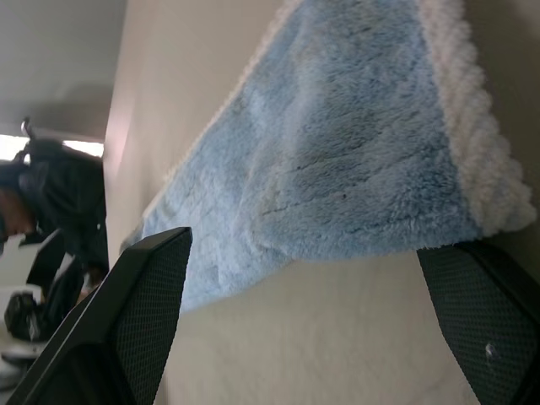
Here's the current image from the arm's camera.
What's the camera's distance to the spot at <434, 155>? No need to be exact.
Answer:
7 centimetres
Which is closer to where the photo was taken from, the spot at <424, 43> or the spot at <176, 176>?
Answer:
the spot at <424, 43>
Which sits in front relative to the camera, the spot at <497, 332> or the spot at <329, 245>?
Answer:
the spot at <497, 332>
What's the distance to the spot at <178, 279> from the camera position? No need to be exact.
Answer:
9 centimetres
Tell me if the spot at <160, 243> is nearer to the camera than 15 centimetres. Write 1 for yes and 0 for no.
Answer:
1
